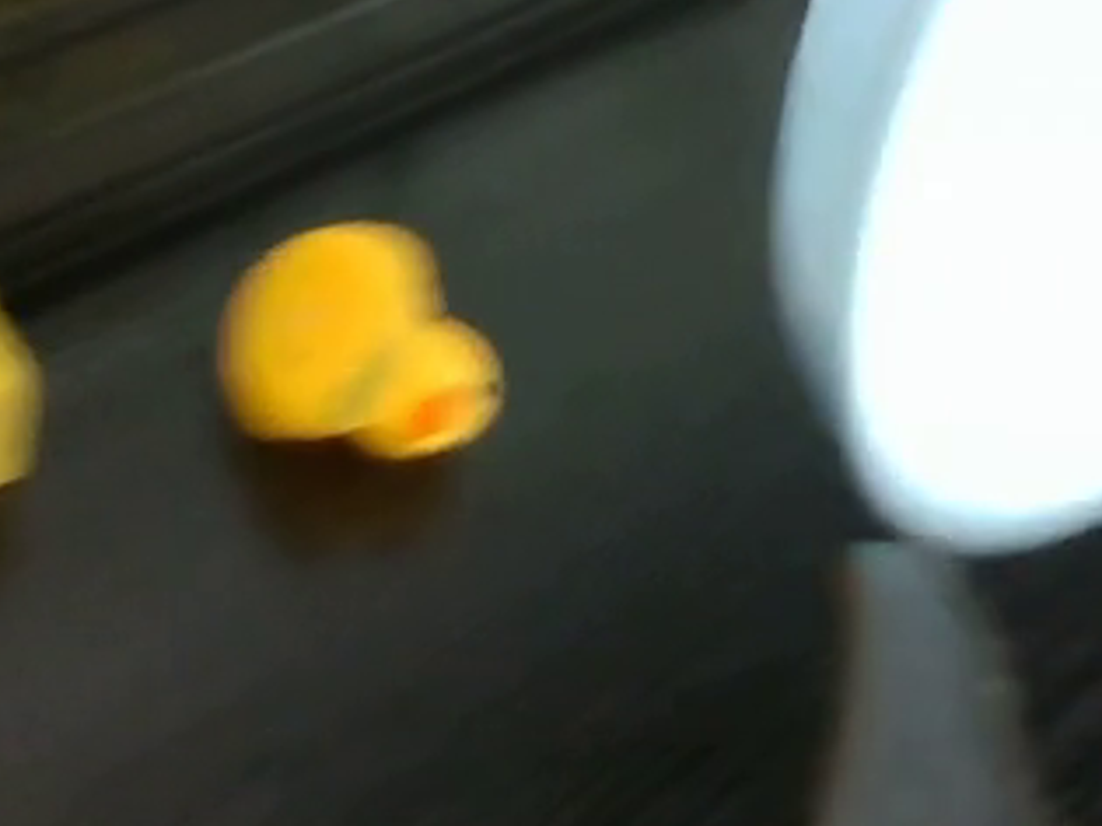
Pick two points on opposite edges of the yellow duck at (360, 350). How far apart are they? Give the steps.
Physical size: about 4.7 cm
Opposite edges: (360, 225), (360, 446)
Size in the image = 446 - 225 = 221 px
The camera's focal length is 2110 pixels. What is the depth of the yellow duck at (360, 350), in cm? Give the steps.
Depth = focal length * physical size / size in the image = 2110 * 4.7 / 221 = 44.9 cm
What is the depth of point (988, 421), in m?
0.294
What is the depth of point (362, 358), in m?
0.434
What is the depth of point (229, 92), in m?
0.495
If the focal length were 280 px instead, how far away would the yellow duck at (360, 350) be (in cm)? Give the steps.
Depth = focal length * physical size / size in the image = 280 * 4.7 / 221 = 6.0 cm
